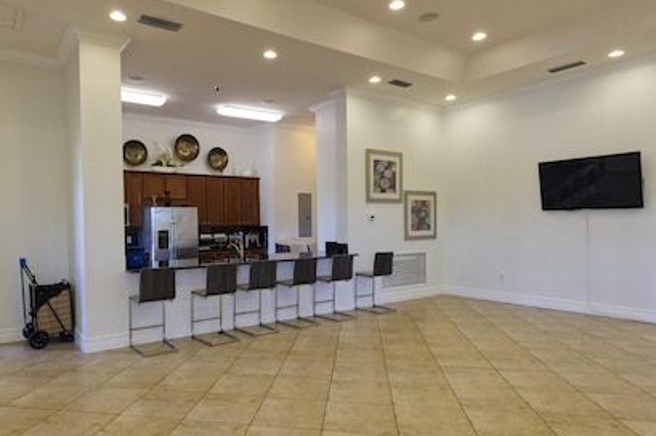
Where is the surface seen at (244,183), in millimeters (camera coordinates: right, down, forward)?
(-1744, -695, 8816)

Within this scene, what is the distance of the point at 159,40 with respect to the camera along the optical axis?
467 cm

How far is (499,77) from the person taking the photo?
22.1ft

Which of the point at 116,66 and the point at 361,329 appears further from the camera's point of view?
the point at 361,329

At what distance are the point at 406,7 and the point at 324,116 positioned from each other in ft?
7.93

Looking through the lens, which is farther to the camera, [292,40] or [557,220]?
[557,220]

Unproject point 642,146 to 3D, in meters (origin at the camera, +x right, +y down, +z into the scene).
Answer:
(3.93, -0.89, 6.14)

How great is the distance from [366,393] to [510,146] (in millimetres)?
5300

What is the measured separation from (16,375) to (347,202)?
4.66m

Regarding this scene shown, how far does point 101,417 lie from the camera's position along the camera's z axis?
2868mm

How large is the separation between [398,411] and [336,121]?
15.9 ft

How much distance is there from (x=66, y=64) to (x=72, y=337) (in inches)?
126

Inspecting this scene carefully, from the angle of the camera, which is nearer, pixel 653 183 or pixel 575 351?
pixel 575 351

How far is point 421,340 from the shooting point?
5.10 m

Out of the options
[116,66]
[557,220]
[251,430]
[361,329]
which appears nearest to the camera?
[251,430]

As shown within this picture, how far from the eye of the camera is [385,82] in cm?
659

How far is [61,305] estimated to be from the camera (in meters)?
4.56

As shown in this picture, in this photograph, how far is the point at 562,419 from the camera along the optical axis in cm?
316

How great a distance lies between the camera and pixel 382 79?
21.1ft

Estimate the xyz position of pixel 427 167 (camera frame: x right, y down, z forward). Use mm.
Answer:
(1669, -864, 7925)

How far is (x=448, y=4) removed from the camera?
5167 millimetres

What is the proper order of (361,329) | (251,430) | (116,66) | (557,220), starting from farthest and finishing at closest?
(557,220) > (361,329) > (116,66) > (251,430)

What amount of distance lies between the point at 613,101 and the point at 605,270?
7.38ft
